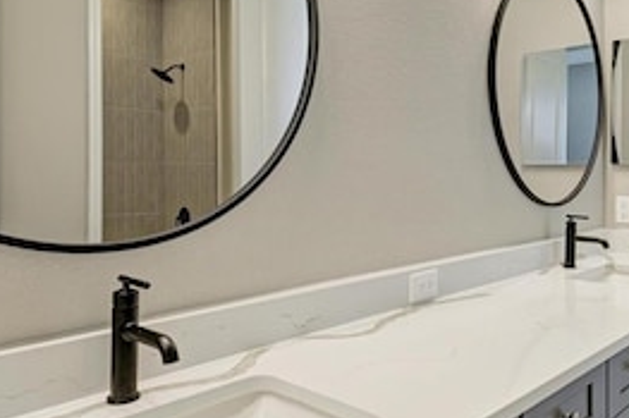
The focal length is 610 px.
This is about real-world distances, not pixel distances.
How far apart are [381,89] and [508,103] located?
616 millimetres

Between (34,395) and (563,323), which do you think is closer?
(34,395)

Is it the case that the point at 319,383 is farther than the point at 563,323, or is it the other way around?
the point at 563,323

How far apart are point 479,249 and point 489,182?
0.21 meters

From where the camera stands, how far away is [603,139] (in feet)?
7.88

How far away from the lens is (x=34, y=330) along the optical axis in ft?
3.45

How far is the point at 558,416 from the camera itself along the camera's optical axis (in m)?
1.11

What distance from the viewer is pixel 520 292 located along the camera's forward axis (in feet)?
5.63

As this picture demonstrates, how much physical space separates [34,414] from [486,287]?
3.98 ft

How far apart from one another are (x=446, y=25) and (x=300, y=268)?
0.84 metres

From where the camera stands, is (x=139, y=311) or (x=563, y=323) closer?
(x=139, y=311)

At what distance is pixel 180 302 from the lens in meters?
1.22

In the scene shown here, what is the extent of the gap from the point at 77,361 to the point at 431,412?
1.86 ft

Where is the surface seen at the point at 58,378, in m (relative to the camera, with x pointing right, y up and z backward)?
(-0.38, -0.26, -1.04)

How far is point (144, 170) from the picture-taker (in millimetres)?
1156

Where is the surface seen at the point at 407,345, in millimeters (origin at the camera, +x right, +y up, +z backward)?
(205, -279, -1268)

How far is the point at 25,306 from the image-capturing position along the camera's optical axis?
1041mm

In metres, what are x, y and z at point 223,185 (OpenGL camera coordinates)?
(-0.17, 0.05, -1.26)

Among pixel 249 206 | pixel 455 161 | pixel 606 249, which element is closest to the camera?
pixel 249 206

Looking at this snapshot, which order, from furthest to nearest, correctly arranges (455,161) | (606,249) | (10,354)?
1. (606,249)
2. (455,161)
3. (10,354)

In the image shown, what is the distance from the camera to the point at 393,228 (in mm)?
1576

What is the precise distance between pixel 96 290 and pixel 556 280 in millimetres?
1377

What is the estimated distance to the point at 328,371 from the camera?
3.71 feet
